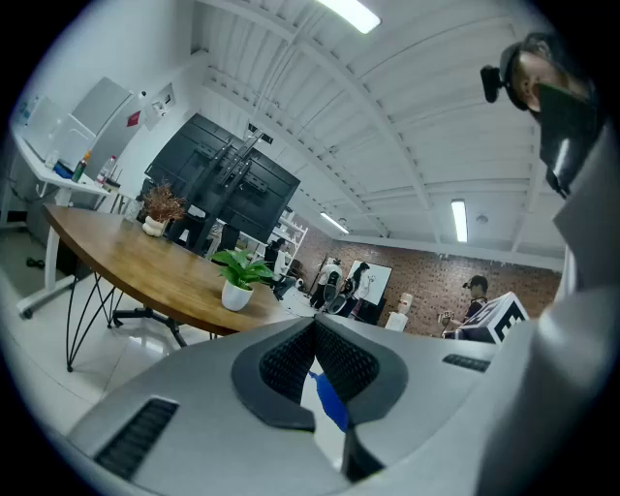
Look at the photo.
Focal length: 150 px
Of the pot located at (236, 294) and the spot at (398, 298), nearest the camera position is the pot located at (236, 294).
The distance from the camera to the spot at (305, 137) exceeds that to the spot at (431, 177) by 0.44 meters.
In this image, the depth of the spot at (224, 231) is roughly 2.13 meters.
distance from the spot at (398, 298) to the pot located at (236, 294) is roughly 3.77 meters
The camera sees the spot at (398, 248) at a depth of 3.72 meters.
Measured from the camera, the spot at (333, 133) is 1.97 meters away.
